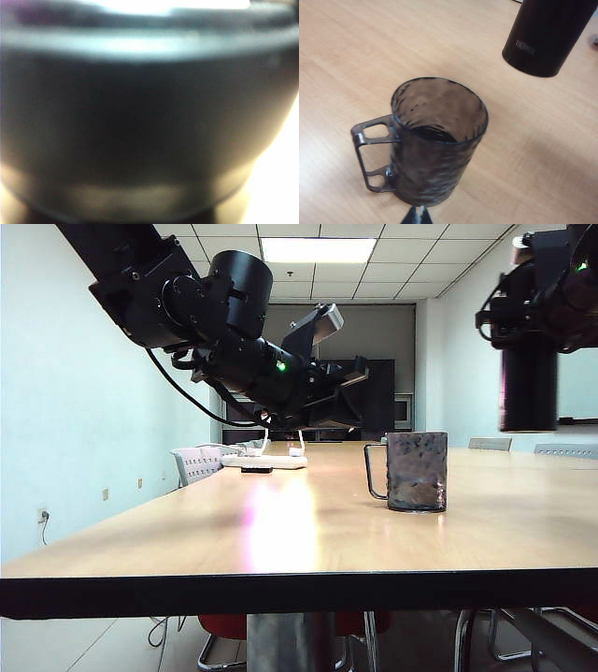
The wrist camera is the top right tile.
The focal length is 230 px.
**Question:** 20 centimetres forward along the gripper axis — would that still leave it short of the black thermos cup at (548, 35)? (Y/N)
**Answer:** N.

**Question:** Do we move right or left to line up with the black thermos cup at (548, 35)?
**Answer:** Right.

